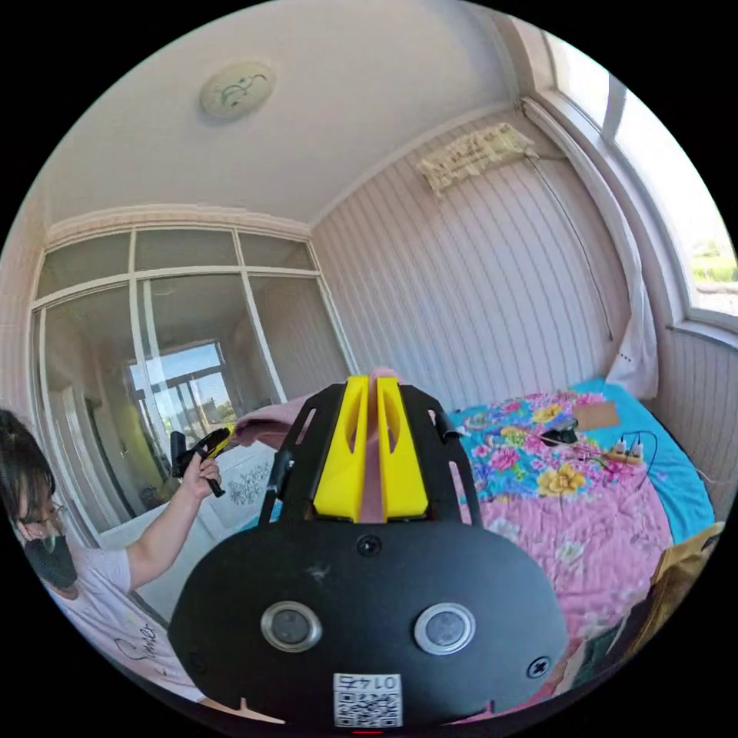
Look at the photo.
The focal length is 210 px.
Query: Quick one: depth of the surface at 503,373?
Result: Approximately 1.57 meters.
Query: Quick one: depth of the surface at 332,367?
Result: Approximately 2.28 meters.
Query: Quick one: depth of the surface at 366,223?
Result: Approximately 1.92 meters.
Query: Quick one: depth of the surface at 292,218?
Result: Approximately 2.22 meters.
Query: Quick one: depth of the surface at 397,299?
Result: Approximately 1.94 meters.
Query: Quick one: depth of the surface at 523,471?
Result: Approximately 0.81 meters.
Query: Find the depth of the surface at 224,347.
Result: Approximately 1.50 meters.
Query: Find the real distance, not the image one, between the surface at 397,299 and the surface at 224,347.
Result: Approximately 1.57 meters.
